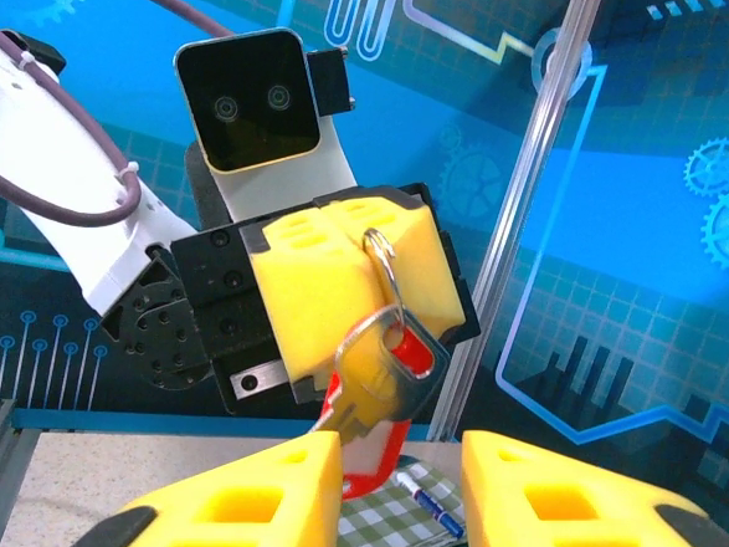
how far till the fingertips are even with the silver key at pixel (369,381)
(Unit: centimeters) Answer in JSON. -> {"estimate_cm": 1.6}
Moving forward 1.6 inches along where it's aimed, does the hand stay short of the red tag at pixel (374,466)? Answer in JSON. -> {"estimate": false}
